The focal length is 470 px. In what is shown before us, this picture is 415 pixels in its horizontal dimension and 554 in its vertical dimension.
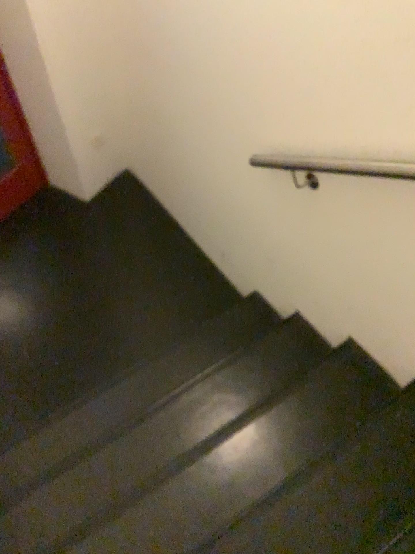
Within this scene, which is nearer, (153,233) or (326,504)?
(326,504)

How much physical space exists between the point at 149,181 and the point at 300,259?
1.40 metres

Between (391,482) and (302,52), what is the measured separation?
122 cm

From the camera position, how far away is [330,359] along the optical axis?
1.75 m

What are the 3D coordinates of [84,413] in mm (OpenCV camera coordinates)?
(-517, 599, 1975)

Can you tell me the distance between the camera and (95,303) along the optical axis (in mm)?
2498

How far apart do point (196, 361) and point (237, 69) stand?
3.90 feet

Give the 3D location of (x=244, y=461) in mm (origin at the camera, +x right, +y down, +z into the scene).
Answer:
(123, 619, 1527)

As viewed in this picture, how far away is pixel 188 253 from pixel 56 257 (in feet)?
2.49

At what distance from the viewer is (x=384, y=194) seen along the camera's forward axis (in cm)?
128

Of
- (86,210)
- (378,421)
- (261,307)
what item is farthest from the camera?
(86,210)

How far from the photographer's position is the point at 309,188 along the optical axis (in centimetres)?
155

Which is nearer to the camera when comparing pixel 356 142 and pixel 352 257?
pixel 356 142

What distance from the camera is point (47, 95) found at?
2.40 metres

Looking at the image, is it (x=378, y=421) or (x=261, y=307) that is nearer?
(x=378, y=421)

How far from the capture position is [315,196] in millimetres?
1548

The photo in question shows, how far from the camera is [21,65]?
7.48 feet

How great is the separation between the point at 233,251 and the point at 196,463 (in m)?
1.10

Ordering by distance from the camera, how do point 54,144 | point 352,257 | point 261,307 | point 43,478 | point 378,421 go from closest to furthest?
point 378,421 < point 352,257 < point 43,478 < point 261,307 < point 54,144

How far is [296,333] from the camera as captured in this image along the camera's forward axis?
200 centimetres

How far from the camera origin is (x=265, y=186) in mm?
1785

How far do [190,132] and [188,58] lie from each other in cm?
35

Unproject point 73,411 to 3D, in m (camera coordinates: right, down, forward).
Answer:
(-0.57, 0.60, 2.01)
